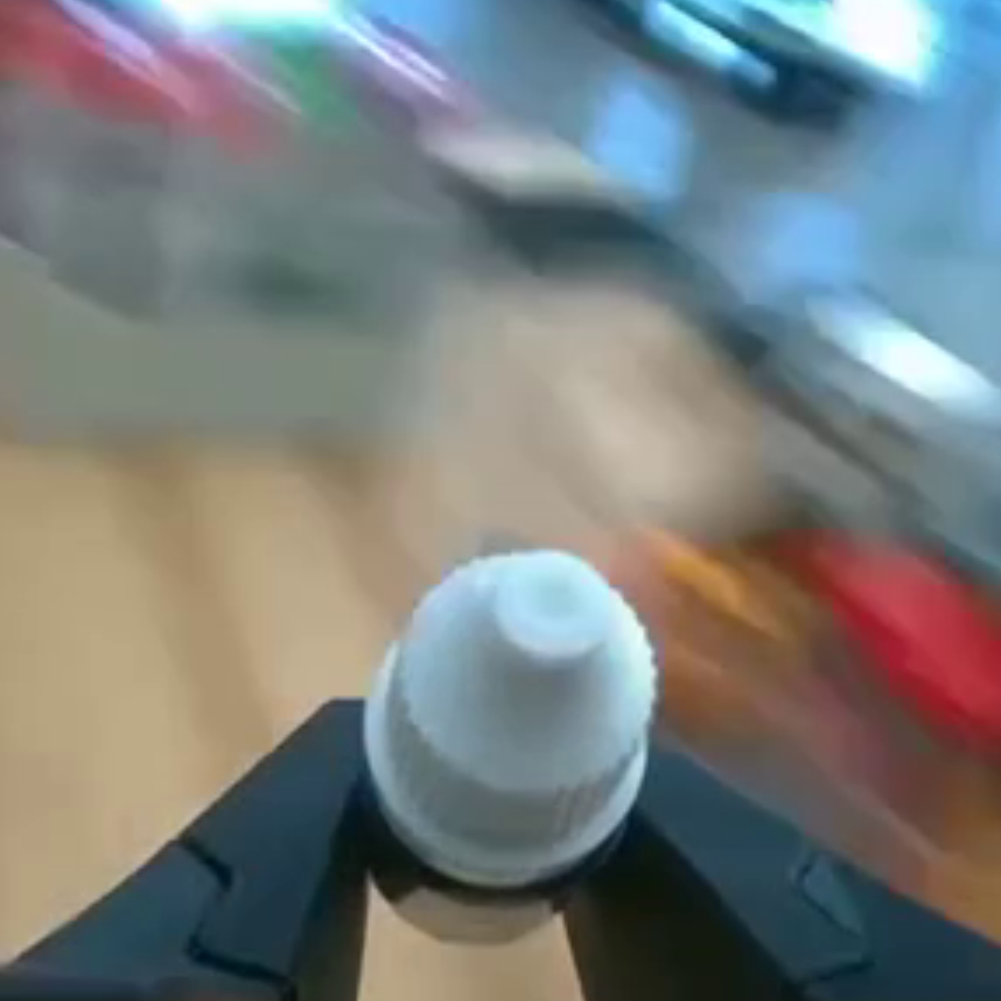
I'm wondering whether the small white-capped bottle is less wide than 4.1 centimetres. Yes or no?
Yes

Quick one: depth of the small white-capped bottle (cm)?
7.6

